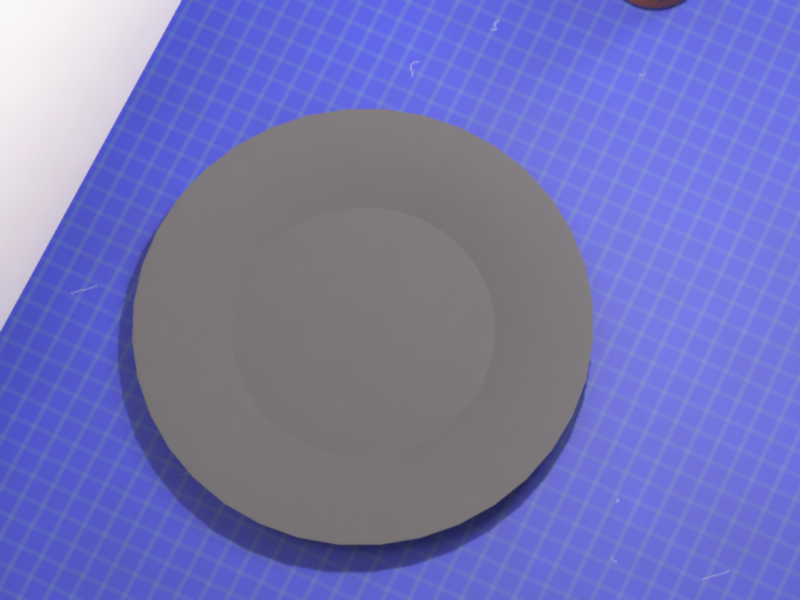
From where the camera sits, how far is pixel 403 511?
1622 mm

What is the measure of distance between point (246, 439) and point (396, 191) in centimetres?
15.3

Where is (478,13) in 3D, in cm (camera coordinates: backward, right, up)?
(-172.6, 4.1, 15.1)

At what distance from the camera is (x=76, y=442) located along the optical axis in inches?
65.09

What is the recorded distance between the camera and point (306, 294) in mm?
1672

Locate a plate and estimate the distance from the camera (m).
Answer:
(362, 326), 1.665 m

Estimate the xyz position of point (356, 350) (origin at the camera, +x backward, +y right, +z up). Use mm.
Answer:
(-1661, -22, -26)

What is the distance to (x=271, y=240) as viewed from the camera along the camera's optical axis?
168.2 cm

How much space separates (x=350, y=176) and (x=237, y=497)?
0.182 metres

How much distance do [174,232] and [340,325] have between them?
0.320ft

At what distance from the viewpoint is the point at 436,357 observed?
165.9cm

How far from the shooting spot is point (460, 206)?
1.680 meters

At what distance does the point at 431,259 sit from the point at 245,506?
16.3 cm

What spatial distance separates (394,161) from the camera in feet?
5.534

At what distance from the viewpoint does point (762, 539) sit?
162.6 cm
